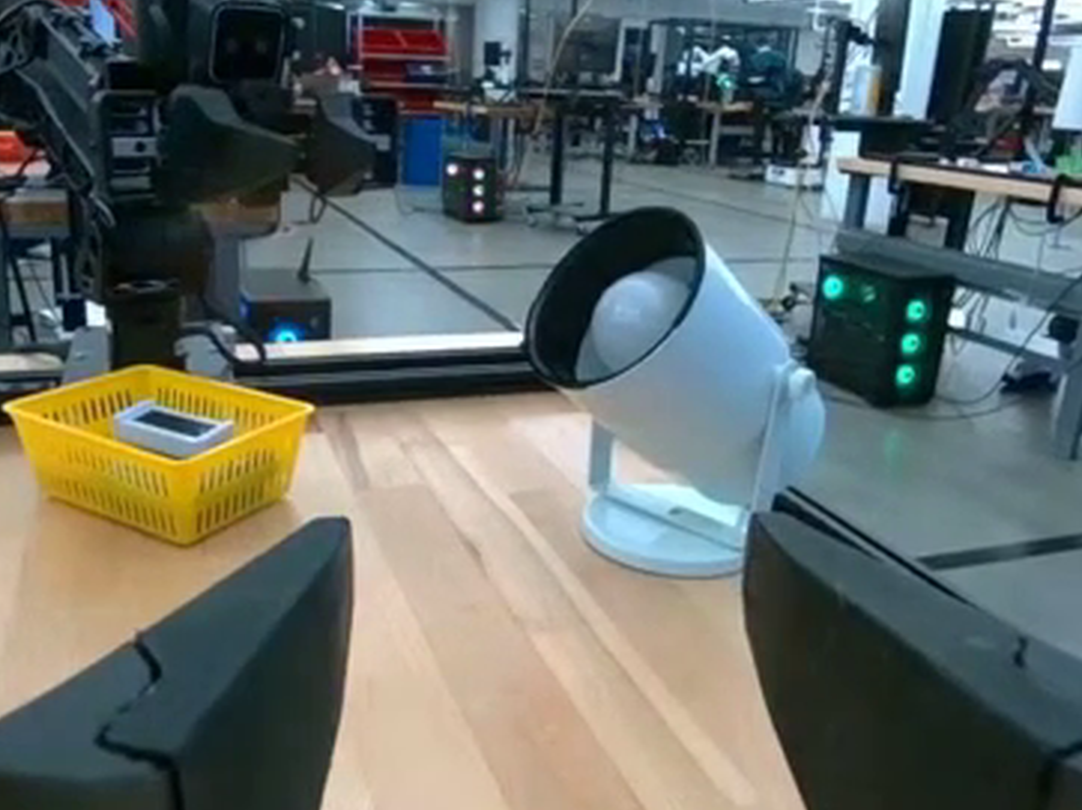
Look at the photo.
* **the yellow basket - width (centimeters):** 17.3
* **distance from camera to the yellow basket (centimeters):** 52.3
